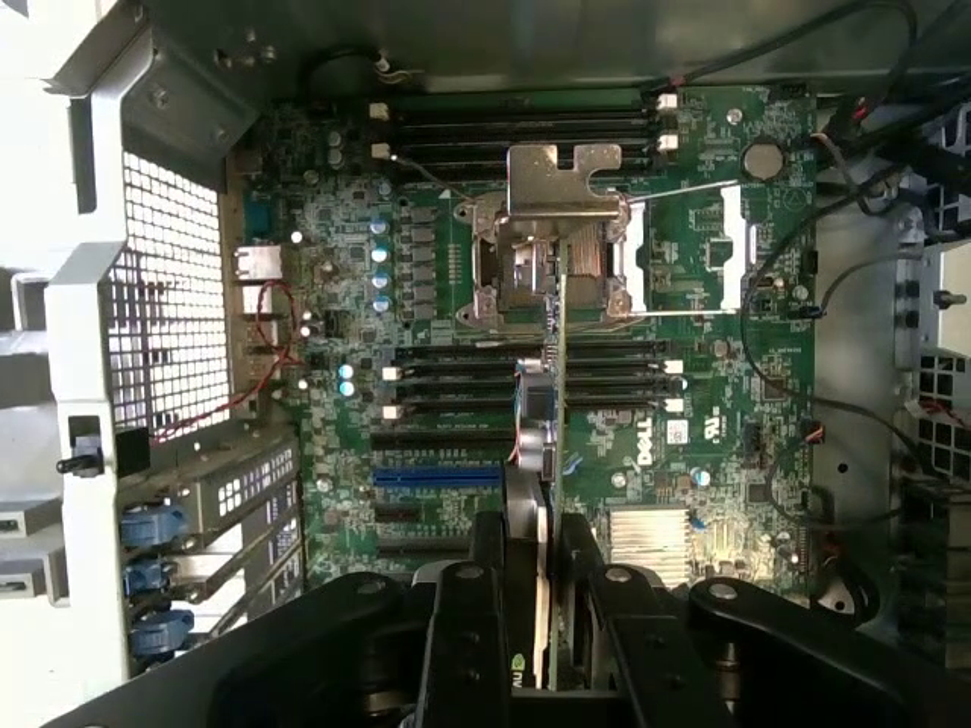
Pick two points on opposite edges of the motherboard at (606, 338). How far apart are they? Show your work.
Real size ≈ 28.0 cm
Opposite edges: (293, 335), (812, 341)
Size in the image = sqrt((812 - 293)^2 + (341 - 335)^2) = 519 px
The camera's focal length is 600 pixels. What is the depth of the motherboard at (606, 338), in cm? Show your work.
Depth = focal length * real size / size in the image = 600 * 28.0 / 519 = 32.4 cm
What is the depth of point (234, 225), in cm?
30.1
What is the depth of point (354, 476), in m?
0.335
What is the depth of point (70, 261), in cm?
18.5
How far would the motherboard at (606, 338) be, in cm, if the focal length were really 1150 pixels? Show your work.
Depth = focal length * real size / size in the image = 1150 * 28.0 / 519 = 62.0 cm
